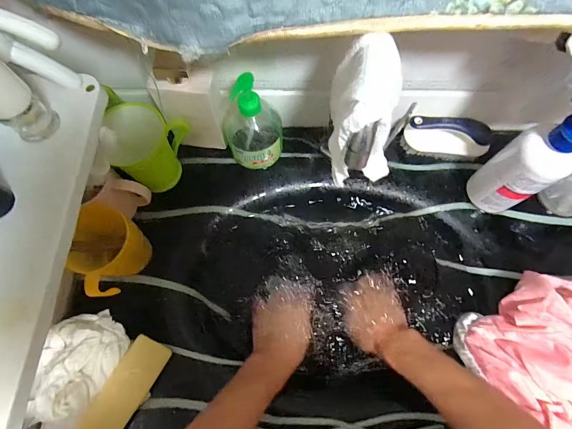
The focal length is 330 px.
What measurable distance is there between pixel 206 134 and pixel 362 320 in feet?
1.212

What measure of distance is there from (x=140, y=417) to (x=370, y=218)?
0.431 meters

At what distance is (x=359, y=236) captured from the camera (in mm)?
537

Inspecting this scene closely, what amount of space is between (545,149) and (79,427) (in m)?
0.642

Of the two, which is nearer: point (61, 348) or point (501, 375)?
point (501, 375)

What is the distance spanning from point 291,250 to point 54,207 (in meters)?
0.329

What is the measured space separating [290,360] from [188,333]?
160 mm

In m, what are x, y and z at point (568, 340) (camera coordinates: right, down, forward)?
(0.331, 0.148, 0.387)

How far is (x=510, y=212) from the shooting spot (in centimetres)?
53.2

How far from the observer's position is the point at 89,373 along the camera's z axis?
1.373ft

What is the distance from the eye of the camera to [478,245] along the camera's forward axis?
515mm

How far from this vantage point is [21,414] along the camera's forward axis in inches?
9.38

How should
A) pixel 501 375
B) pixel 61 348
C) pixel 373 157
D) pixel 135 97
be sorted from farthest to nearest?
pixel 135 97
pixel 61 348
pixel 501 375
pixel 373 157

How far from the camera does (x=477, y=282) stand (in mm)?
498

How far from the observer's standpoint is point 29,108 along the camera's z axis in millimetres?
284

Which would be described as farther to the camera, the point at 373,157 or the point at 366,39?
the point at 373,157

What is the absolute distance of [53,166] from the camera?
30.0 centimetres

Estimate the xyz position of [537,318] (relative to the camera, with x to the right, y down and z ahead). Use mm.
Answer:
(312, 129, 409)

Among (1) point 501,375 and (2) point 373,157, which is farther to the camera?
(1) point 501,375

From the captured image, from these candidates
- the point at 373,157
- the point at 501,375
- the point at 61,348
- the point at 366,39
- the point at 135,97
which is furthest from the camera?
the point at 135,97

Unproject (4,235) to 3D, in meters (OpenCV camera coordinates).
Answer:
(-0.233, 0.017, 0.273)

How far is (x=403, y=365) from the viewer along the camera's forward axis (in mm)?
407

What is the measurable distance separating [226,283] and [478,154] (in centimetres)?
44.1
